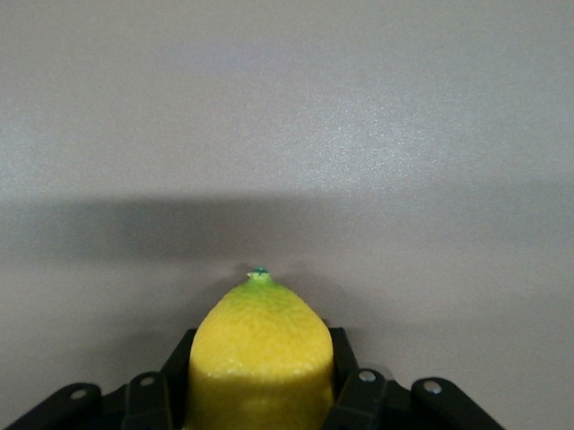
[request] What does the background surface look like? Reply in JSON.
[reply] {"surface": "plain, smooth", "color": "grey"}
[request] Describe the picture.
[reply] A yellow lemon with a greenish tip sits between the black jaws of a gripper, in front of a plain grey surface.
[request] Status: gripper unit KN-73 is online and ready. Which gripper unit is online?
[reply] Unit KN-73
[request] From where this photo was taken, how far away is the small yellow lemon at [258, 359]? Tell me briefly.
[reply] About 110 mm.
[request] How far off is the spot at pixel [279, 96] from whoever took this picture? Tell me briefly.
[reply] Its depth is about 152 mm.
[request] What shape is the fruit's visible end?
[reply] It is rounded and tapers to a small nub at the tip.
